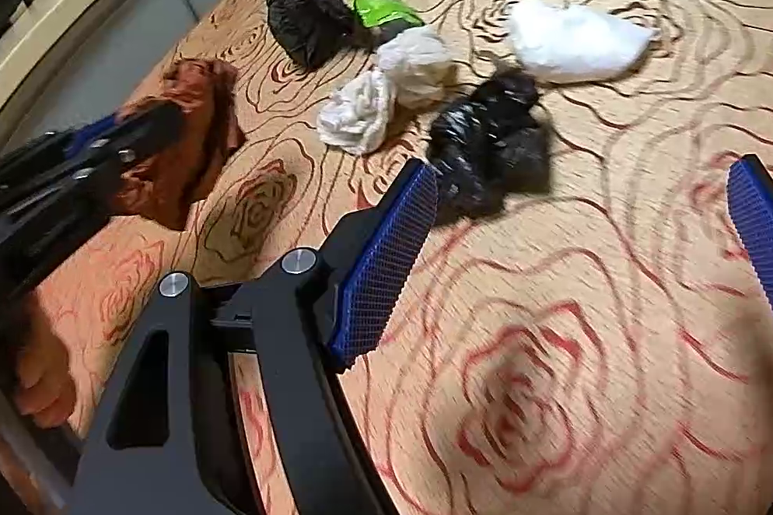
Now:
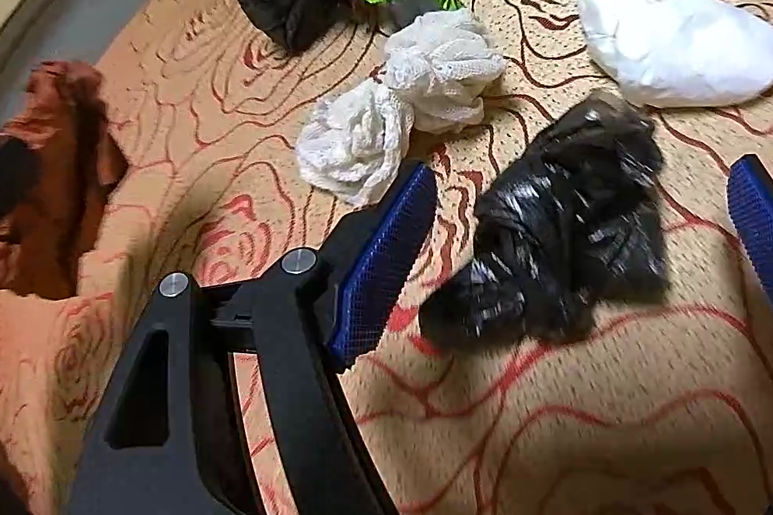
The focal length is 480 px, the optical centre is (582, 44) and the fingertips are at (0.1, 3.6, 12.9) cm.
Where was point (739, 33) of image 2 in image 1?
[606, 28]
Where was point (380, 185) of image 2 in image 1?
[374, 134]
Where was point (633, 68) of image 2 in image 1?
[533, 54]
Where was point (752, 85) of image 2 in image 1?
[617, 63]
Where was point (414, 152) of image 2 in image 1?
[398, 120]
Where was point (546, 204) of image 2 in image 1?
[468, 120]
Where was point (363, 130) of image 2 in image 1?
[364, 97]
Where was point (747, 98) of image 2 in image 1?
[616, 73]
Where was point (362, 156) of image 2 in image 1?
[363, 115]
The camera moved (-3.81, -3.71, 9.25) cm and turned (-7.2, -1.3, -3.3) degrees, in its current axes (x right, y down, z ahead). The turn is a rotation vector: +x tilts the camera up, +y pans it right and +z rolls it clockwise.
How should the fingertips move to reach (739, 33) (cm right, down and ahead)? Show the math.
In image 1: (606, 28)
Lens distortion: small
Without the rotation = (606, 28) rotated by (7.2, 1.3, 3.3) degrees = (620, -31)
Shift in x = 620 - 739 = -119 px
Pixels from centre = 620 - 582 = 38 px
Depth = (focal length * move right - pixels from centre * move ahead) / shift = (480 * (-3.81) - 38 * 9.25) / (-119) = (-1828.8 - 351.5) / (-119) = -2180.3 / (-119) = 18.3 cm
Right of the camera: about 6.2 cm
Down from the camera: about -0.4 cm
From the fingertips = (right, down, depth) - fingertips = (6.2, -0.4, 18.3) - (0.1, 3.6, 12.9) = (6.1, -4.0, 5.4) cm
Between the fingers? no
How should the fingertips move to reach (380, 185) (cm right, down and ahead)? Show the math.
In image 1: (374, 134)
Lens distortion: large, but it has little effect on this depth
Without the rotation = (374, 134) rotated by (7.2, 1.3, 3.3) degrees = (387, 61)
Shift in y = 61 - 185 = -124 px
Pixels from centre = 61 - 44 = 17 px
Depth = (focal length * move down - pixels from centre * move ahead) / shift = (480 * (-3.71) - 17 * 9.25) / (-124) = (-1780.8 - 157.25) / (-124) = -1938.05 / (-124) = 15.6 cm
Right of the camera: about -7.2 cm
Down from the camera: about 5.1 cm
From the fingertips = (right, down, depth) - fingertips = (-7.2, 5.1, 15.6) - (0.1, 3.6, 12.9) = (-7.3, 1.5, 2.7) cm
Between the fingers? no
